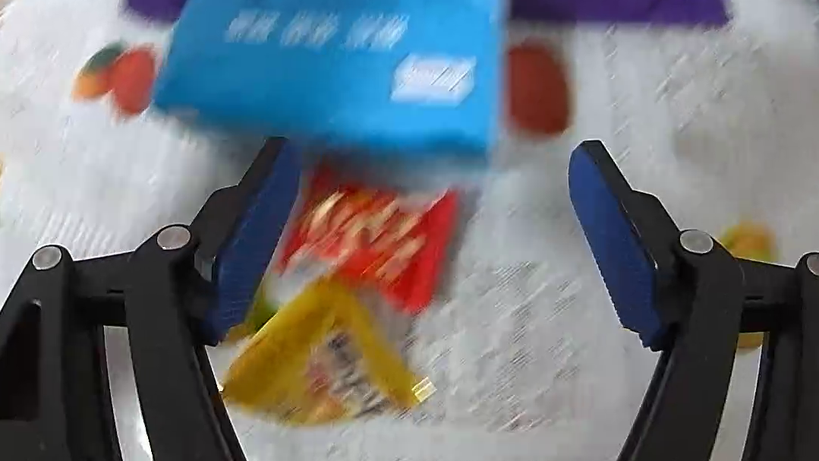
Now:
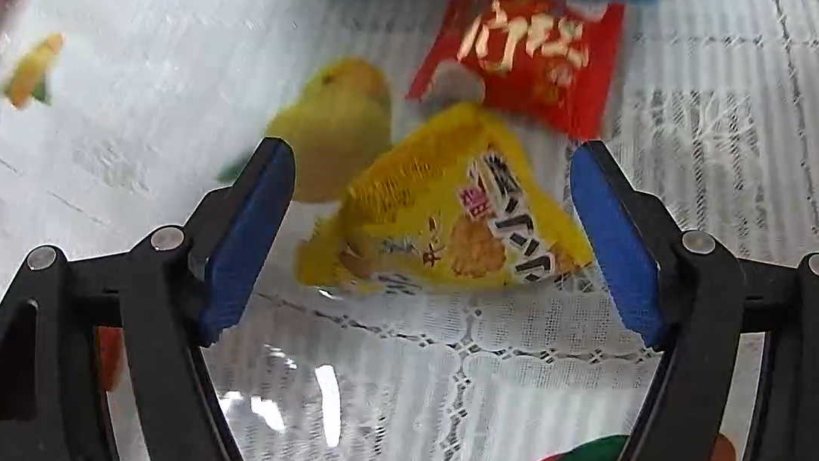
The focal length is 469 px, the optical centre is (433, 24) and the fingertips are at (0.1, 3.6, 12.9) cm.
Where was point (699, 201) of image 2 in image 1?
[519, 357]
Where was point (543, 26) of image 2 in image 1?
[381, 219]
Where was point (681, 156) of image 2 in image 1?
[505, 320]
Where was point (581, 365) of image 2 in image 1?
out of view
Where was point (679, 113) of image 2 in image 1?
[507, 283]
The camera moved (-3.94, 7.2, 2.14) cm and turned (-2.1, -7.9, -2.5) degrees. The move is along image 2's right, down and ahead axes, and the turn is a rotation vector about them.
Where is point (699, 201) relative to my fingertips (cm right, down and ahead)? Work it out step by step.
In image 1: (519, 357)
Lens distortion: too large to triangulate
Depth by eye ≈ 13.3 cm
Right of the camera ≈ 9.1 cm
Down from the camera ≈ 6.0 cm
Offset = (right, down, depth) - fingertips = (9.1, 6.0, 13.3) - (0.1, 3.6, 12.9) = (9.0, 2.4, 0.4) cm
Between the fingers? no
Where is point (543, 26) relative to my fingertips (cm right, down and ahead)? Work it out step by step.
In image 1: (381, 219)
Lens distortion: too large to triangulate
Depth by eye ≈ 16.0 cm
Right of the camera ≈ 3.9 cm
Down from the camera ≈ 0.1 cm
Offset = (right, down, depth) - fingertips = (3.9, 0.1, 16.0) - (0.1, 3.6, 12.9) = (3.8, -3.5, 3.1) cm
Between the fingers? no
